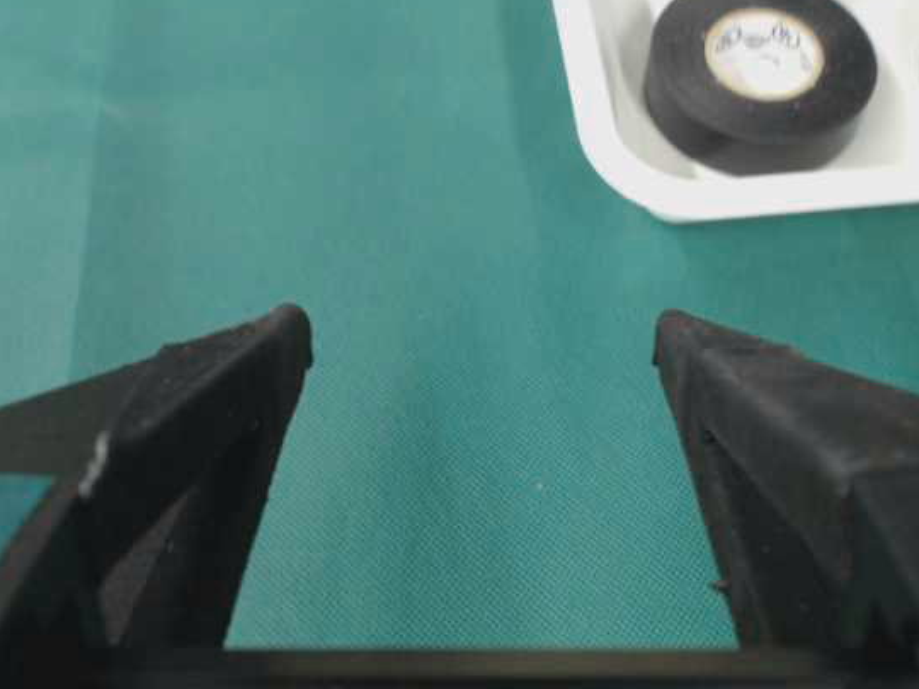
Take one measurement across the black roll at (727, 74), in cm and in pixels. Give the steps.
True span ≈ 6.9 cm
Edges: (647, 74), (875, 74)
Span in the image = 875 − 647 = 228 px
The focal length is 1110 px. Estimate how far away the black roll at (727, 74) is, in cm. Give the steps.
Depth = focal length × true span ÷ span in the image = 1110 × 6.9 ÷ 228 = 33.6 cm
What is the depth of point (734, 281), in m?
0.323
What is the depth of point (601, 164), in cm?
29.8
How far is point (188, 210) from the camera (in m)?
0.334
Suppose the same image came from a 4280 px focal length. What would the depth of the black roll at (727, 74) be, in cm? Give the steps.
Depth = focal length × true span ÷ span in the image = 4280 × 6.9 ÷ 228 = 129.5 cm
